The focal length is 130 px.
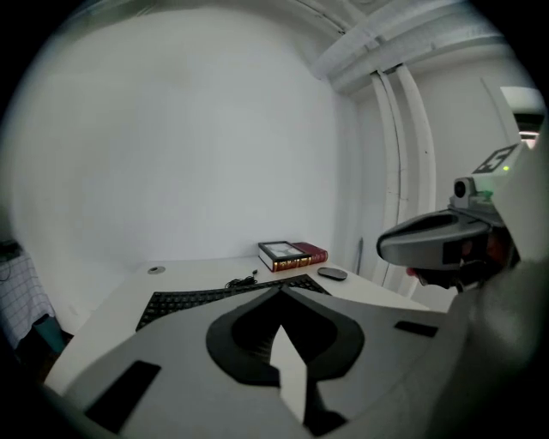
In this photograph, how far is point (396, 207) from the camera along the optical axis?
0.554 m

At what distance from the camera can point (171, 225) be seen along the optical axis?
0.444 metres

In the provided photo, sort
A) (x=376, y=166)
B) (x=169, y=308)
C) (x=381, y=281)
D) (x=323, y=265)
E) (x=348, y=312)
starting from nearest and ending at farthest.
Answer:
(x=348, y=312)
(x=169, y=308)
(x=323, y=265)
(x=381, y=281)
(x=376, y=166)

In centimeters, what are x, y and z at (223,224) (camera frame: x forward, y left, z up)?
(53.7, 22.8, -1.7)

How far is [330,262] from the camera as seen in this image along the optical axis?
54.9 centimetres

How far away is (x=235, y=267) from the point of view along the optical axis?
475 millimetres

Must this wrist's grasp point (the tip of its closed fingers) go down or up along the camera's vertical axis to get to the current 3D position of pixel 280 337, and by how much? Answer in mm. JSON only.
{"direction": "down", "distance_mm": 181}

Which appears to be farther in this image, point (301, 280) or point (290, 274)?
point (290, 274)

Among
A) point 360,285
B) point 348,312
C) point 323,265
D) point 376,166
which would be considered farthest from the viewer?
point 376,166

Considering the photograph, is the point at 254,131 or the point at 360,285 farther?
the point at 254,131

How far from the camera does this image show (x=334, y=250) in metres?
0.840

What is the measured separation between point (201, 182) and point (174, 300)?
43.6 centimetres

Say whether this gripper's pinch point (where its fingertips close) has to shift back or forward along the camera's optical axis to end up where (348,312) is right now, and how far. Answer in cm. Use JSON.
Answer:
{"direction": "back", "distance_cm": 5.0}

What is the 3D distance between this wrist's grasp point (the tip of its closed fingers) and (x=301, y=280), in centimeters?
30.7

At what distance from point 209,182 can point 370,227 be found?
108.5 cm

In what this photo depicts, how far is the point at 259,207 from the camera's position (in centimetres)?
59.3

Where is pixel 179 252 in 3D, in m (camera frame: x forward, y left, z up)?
(0.465, 0.407, -0.136)

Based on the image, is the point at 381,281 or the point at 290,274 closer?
the point at 290,274

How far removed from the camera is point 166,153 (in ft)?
1.305

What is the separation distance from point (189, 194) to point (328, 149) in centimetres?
81.0

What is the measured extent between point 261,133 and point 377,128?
3.032 ft

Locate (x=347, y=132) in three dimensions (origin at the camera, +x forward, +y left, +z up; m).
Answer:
(0.791, -0.538, 0.663)

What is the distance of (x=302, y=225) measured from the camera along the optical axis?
70.4 cm

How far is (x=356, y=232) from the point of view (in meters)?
0.929

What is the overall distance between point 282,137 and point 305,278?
0.646 meters

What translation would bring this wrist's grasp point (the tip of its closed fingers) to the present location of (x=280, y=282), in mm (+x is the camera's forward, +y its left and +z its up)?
(258, -4, -134)

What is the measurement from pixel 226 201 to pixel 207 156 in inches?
8.22
